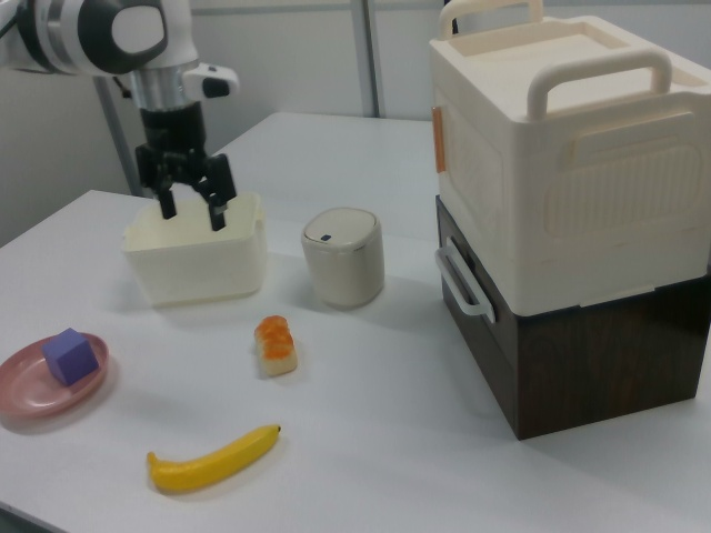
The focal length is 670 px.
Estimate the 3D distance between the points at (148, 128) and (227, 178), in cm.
11.3
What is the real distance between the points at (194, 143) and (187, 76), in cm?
8.6
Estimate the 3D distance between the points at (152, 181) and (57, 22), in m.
0.275
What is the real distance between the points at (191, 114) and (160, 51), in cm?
9.2
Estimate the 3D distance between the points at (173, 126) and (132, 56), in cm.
12.3
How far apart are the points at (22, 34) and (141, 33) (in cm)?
12.7
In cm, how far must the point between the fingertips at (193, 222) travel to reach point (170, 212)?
4.4
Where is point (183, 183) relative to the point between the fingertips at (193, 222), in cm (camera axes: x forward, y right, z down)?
-4.1, -0.3, -4.9
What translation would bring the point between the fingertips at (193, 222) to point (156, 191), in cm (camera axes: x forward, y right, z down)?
-0.6, -5.0, -4.2
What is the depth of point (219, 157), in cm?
85.2
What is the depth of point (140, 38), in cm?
72.2
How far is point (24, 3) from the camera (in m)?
0.716
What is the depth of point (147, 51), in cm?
73.4
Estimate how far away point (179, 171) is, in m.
0.869
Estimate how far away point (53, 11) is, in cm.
69.5
